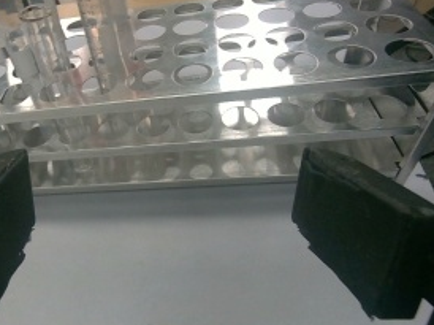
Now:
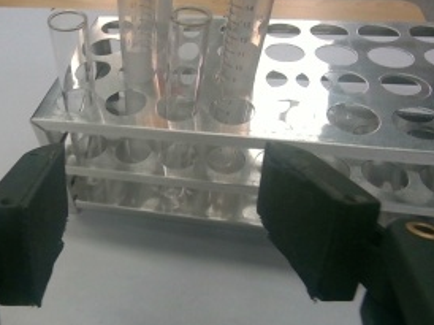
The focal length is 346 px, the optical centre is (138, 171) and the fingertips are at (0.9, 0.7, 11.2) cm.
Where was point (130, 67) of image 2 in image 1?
[19, 64]
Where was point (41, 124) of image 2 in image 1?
out of view
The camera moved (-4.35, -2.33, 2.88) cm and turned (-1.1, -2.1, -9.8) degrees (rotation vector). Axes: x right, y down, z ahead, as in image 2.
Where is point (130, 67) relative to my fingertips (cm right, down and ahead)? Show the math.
Same point in image 1: (19, 64)
Lens distortion: small
Without the rotation = (19, 64) rotated by (1.1, 2.1, 9.8) degrees = (53, 40)
Disparity in x = 53 - 130 = -77 px
Pixels from centre = 53 - 138 = -85 px
Depth = (focal length × move right - pixels from centre × move ahead) / disparity = (346 × (-4.35) - (-85) × 2.88) / (-77) = (-1505.1 - (-244.8)) / (-77) = -1260.3 / (-77) = 16.4 cm
Right of the camera = (x - centre x) × depth / focal length = (130 - 138) × 16.4 / 346 = -0.4 cm
Down from the camera = (y - centre y) × depth / focal length = (67 - 171) × 16.4 / 346 = -4.9 cm
Offset = (right, down, depth) - fingertips = (-0.4, -4.9, 16.4) - (0.9, 0.7, 11.2) = (-1.3, -5.6, 5.2) cm
Between the fingers? no
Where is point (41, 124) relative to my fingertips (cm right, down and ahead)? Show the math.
Same point in image 1: out of view, so can't triangulate
Depth by eye ≈ 15.5 cm
Right of the camera = (x - centre x) × depth / focal length = (41 - 138) × 15.5 / 346 = -4.3 cm
Down from the camera = (y - centre y) × depth / focal length = (124 - 171) × 15.5 / 346 = -2.1 cm
Offset = (right, down, depth) - fingertips = (-4.3, -2.1, 15.5) - (0.9, 0.7, 11.2) = (-5.2, -2.8, 4.3) cm
Between the fingers? no
